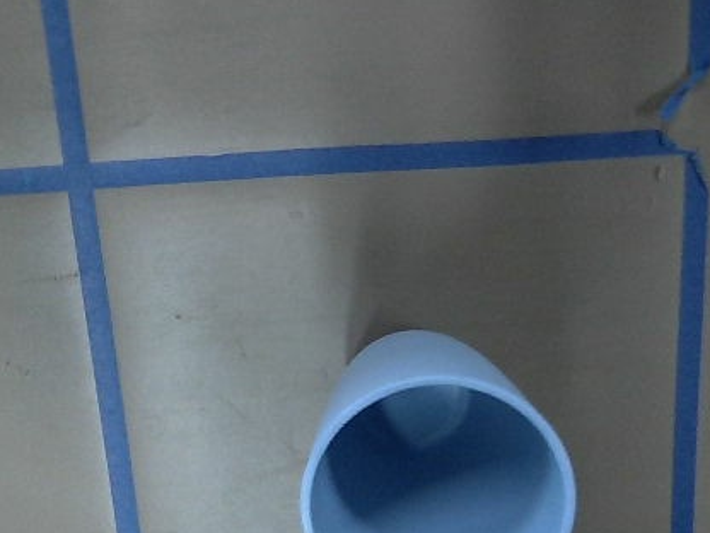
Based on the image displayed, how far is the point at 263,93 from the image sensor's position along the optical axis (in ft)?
0.99

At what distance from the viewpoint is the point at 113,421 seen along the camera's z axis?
32.7 cm

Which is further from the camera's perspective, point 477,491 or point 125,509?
point 125,509

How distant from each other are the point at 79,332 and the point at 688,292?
0.25 meters

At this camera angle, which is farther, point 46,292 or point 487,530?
point 46,292

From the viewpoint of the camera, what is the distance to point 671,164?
30.6 cm

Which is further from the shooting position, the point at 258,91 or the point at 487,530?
the point at 258,91

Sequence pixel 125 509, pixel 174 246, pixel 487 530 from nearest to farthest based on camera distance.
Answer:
pixel 487 530
pixel 174 246
pixel 125 509

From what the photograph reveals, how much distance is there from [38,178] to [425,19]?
15.9 cm

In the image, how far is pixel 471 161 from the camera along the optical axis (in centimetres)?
30.7

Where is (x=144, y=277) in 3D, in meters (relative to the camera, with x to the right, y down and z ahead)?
(-0.084, 0.005, 0.316)

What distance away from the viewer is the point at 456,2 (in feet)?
0.97

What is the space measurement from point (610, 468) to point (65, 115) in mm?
262

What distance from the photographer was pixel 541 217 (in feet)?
1.02

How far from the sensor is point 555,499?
234 millimetres

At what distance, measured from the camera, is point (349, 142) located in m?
0.31

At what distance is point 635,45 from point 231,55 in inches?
5.95

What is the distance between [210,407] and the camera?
32.6 centimetres

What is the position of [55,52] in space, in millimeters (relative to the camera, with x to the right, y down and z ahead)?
(-111, -79, 302)

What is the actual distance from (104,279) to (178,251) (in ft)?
0.10

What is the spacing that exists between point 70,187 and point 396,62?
0.438 ft

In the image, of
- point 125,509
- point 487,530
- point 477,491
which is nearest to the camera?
point 487,530

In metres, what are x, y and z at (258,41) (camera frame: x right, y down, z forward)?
(-0.036, -0.083, 0.300)
